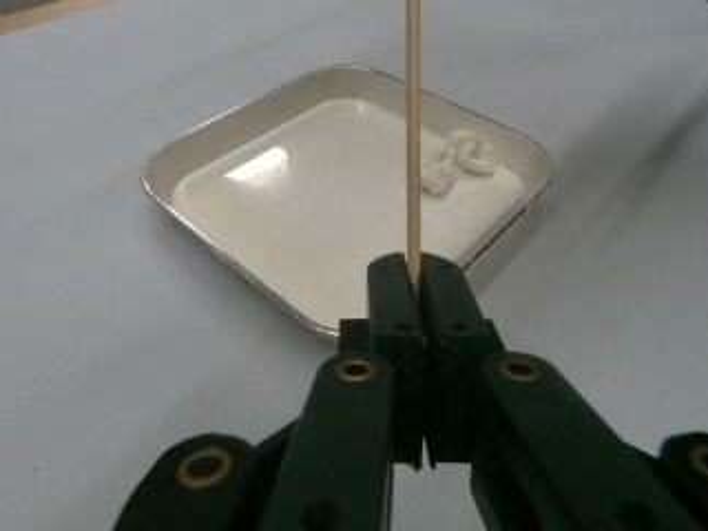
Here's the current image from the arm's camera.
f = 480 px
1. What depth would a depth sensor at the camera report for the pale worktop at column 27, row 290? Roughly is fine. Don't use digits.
One hundred ninety-four millimetres
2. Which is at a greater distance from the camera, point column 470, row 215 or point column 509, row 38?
Point column 509, row 38
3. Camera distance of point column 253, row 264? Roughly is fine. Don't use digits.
Two hundred two millimetres
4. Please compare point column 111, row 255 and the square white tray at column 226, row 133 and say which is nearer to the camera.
Point column 111, row 255
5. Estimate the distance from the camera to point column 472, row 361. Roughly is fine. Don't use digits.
Seventy-six millimetres
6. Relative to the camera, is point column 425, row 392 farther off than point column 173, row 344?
No
